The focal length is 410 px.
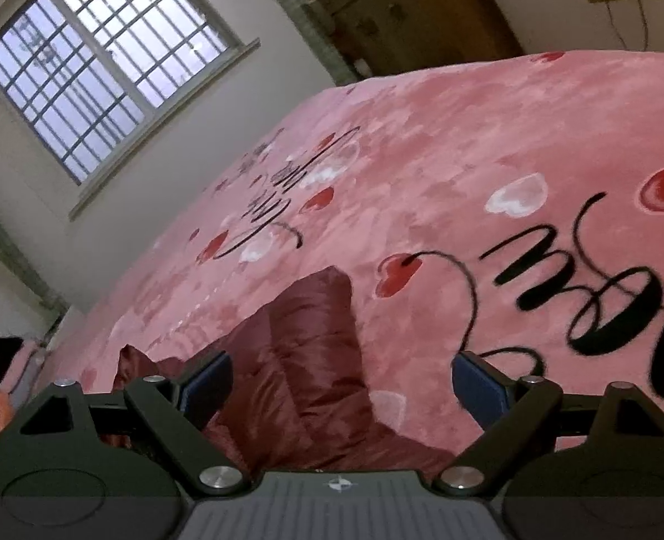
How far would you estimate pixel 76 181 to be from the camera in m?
2.147

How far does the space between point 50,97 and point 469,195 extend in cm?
269.3

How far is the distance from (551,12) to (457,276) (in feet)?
4.568

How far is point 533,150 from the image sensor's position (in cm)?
30.4

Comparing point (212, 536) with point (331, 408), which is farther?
point (331, 408)

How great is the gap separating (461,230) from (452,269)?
0.038 metres

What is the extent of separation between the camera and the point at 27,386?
118.7cm

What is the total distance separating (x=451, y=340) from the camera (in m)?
0.229

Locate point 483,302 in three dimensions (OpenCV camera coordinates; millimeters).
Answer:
(89, 19, 233)

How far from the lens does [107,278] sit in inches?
89.84

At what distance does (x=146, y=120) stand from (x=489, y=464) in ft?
8.386

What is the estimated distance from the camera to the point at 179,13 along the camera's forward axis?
6.619 ft

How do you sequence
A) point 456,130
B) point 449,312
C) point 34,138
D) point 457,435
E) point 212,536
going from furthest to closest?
point 34,138 > point 456,130 > point 449,312 > point 457,435 > point 212,536

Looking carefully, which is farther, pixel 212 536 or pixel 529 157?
pixel 529 157

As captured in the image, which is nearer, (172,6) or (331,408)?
(331,408)

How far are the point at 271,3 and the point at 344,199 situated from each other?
2127 millimetres

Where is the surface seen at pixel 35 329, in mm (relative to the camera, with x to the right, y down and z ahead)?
(-1827, 354, 2059)

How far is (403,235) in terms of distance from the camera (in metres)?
0.337

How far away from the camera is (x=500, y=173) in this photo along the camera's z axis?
0.310 metres

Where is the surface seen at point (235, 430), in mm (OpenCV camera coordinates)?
(-56, 90, 220)

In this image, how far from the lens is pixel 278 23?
2061 mm

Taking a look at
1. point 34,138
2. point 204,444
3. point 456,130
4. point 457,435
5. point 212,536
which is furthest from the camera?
point 34,138

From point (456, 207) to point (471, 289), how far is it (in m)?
0.094
